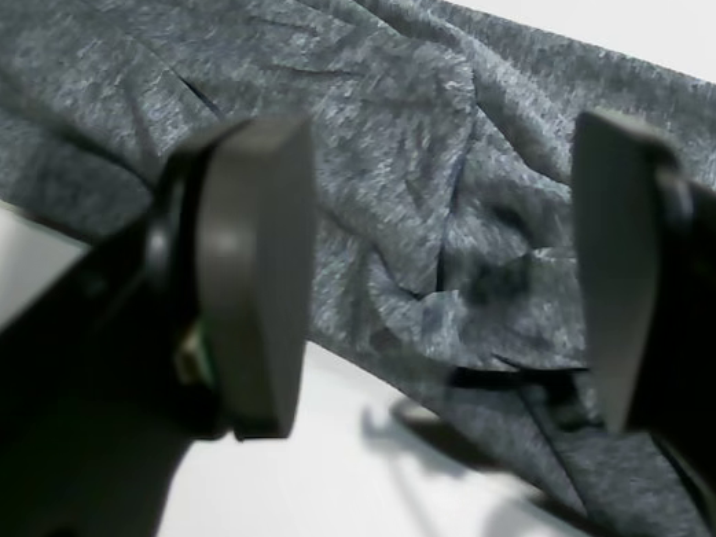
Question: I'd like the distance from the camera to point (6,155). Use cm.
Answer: 34.4

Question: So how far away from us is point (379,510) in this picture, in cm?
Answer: 28.8

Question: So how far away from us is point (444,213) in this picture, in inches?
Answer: 10.9

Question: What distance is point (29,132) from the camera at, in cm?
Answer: 34.2

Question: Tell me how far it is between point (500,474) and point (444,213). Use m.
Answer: 0.098

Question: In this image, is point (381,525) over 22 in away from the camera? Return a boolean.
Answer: false

